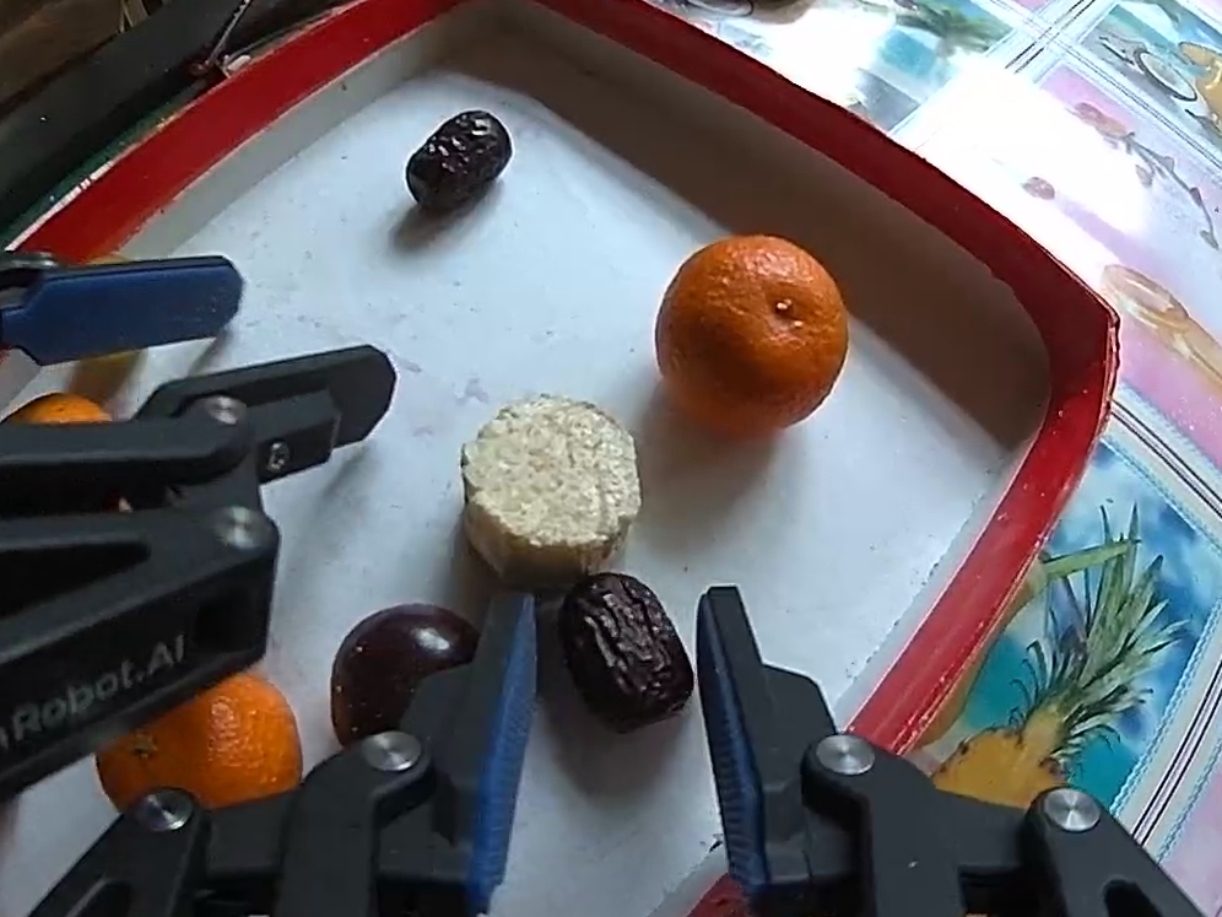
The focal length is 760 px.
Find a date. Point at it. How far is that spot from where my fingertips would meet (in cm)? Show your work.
Where the fingertips would meet: pixel (617, 633), depth ≈ 12.9 cm
Date: pixel (627, 651), depth ≈ 11.6 cm
Forward = object depth - fingertip depth = 11.6 - 12.9 = -1.3 cm
Right of the fingertips ≈ 0.2 cm
Down from the fingertips ≈ -0.1 cm
Total distance = sqrt(forward^2 + right^2 + down^2) = sqrt((-1.3)^2 + 0.2^2 + (-0.1)^2) = 1.3 cm
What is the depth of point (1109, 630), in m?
0.132
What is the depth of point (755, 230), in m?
0.170
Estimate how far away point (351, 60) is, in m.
0.183
